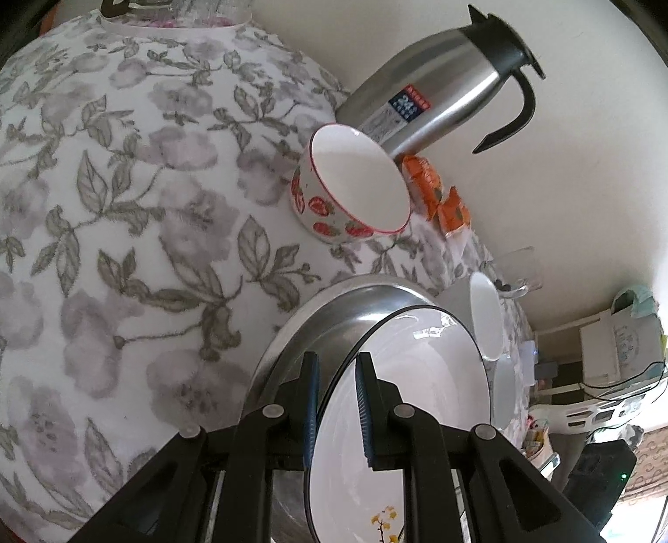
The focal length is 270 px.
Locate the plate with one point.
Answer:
[405, 385]

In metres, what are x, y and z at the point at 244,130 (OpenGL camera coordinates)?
(-0.087, 0.139, -0.227)

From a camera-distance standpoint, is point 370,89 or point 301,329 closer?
point 301,329

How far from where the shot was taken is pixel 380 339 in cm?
14.0

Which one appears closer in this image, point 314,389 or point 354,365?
point 314,389

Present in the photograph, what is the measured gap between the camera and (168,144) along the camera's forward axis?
0.175 m

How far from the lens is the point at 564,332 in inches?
23.60

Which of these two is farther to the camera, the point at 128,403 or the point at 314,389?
the point at 128,403

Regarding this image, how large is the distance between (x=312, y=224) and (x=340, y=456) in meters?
0.172

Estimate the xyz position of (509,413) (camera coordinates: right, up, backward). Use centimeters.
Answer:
(27.0, -21.0, -30.3)

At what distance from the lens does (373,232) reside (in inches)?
7.93

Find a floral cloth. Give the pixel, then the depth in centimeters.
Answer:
[116, 209], 14.0 centimeters

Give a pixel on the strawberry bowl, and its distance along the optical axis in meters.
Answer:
[348,187], 0.286 meters

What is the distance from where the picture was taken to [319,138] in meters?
0.213

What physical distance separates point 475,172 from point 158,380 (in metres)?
0.561

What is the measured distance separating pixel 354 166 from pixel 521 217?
430mm

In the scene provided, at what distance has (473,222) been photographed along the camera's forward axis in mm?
527

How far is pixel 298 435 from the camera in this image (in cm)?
6.8

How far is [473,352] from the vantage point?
182 millimetres

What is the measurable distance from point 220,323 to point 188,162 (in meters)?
0.132
